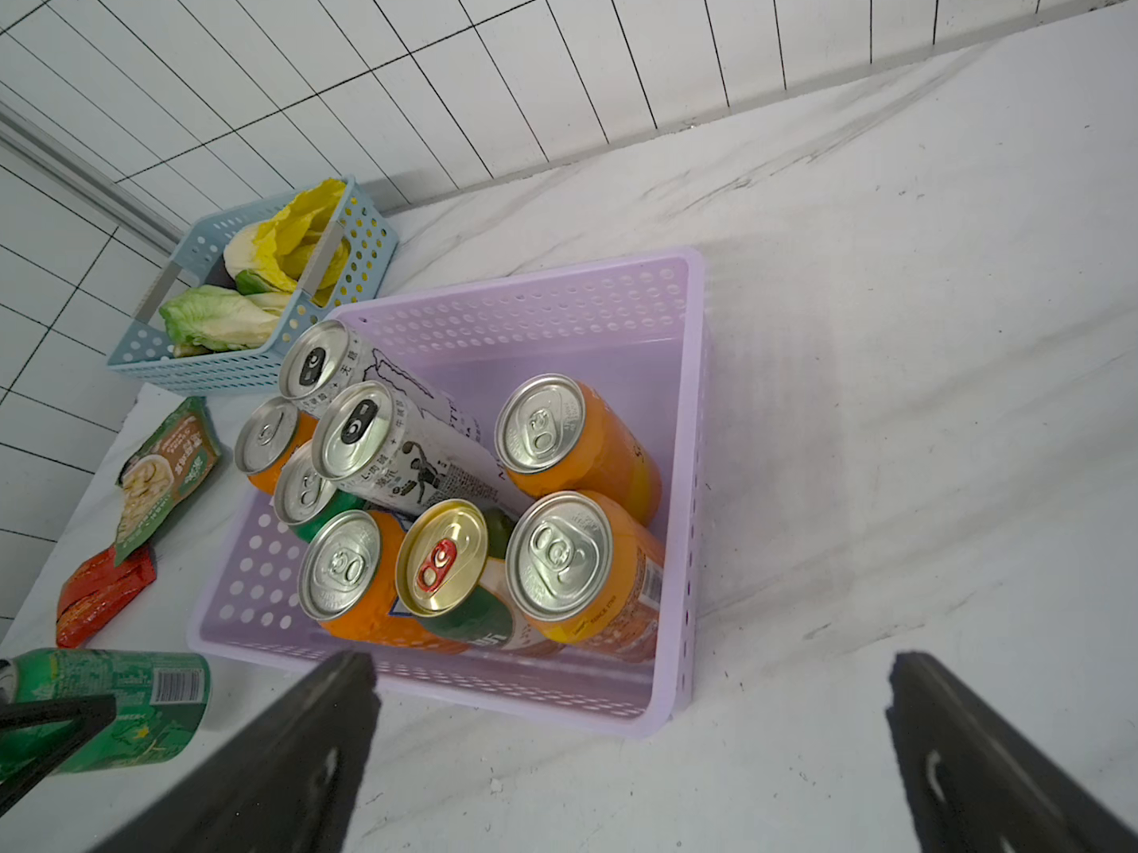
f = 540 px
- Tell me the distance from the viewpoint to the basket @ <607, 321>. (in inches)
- about 16.4 inches
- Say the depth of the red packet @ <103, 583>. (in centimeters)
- about 52.2 centimeters
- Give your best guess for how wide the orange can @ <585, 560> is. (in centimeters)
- about 7.5 centimeters
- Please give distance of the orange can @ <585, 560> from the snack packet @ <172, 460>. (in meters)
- about 0.586 meters
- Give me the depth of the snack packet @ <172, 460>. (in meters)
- about 0.580 meters
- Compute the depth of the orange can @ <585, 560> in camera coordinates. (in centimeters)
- about 23.9 centimeters
